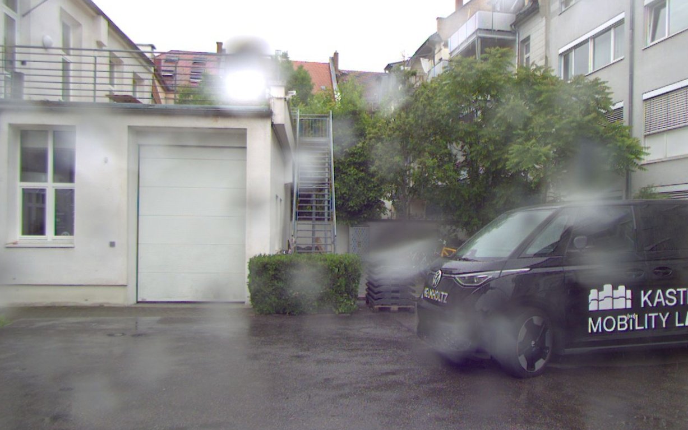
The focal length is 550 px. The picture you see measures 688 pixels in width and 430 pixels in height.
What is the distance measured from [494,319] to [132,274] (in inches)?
347

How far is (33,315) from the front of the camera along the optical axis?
11.5 m

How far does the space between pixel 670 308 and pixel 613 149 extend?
10.9m

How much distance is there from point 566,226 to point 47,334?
10.2 meters

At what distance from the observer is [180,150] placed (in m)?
12.3

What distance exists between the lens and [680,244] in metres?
6.14

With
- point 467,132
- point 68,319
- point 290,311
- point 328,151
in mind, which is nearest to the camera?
point 290,311

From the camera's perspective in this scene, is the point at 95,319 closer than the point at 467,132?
Yes

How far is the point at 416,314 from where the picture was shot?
22.3 feet

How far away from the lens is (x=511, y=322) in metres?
5.67

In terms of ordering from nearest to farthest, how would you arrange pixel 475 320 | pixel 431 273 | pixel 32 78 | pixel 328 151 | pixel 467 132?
1. pixel 475 320
2. pixel 431 273
3. pixel 32 78
4. pixel 467 132
5. pixel 328 151

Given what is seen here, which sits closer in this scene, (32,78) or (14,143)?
(14,143)

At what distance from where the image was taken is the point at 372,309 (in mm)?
10265

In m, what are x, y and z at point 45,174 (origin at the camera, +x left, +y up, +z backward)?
(6.28, 0.82, -11.85)

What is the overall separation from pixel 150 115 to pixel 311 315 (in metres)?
5.40

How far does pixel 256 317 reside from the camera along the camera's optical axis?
9.62m

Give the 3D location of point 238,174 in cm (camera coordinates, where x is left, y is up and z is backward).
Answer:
(236, 87, -1245)

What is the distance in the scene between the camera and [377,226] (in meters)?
23.3

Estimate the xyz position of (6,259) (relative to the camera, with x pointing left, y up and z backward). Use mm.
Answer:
(6867, -886, -11414)

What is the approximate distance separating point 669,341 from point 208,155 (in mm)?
9570

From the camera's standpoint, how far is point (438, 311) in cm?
637

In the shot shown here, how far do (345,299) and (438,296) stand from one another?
3.97 metres

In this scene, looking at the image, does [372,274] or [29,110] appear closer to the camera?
[372,274]
